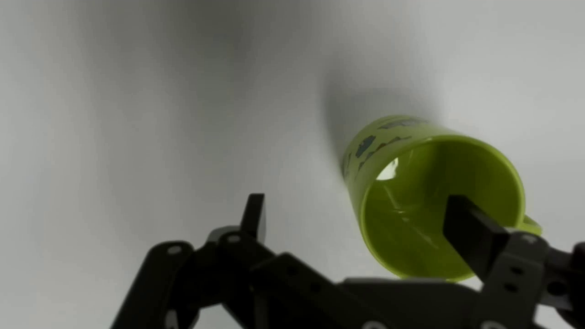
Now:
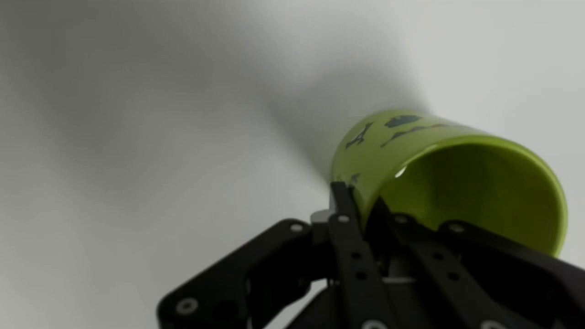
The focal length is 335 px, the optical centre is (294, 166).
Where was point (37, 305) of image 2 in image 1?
[61, 37]
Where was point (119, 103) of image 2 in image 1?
out of view
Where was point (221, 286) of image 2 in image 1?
on the gripper
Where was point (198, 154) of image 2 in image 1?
out of view
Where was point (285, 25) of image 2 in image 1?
out of view
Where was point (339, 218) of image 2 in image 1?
on the gripper
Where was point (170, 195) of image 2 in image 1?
out of view
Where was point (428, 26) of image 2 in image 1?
out of view
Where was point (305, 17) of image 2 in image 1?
out of view
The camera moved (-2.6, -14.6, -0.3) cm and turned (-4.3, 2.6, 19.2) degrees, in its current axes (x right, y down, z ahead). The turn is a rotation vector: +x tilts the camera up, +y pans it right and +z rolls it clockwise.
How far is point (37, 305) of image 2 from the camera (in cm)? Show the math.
Same point in image 1: (61, 37)
Lens distortion: small
With the camera's turn undone = (61, 37) rotated by (4.3, -2.6, -19.2) degrees = (-4, 95)
Disparity in y = 95 - 305 = -210 px
Pixels from centre = 95 - 166 = -71 px
Depth = (focal length · move down - pixels from centre · move ahead) / disparity = (335 · (-14.6) - (-71) · (-0.3)) / (-210) = (-4891 - 21.3) / (-210) = -4912.3 / (-210) = 23.4 cm
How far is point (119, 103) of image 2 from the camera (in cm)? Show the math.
Same point in image 1: out of view, so can't triangulate
Depth by eye ≈ 19.5 cm
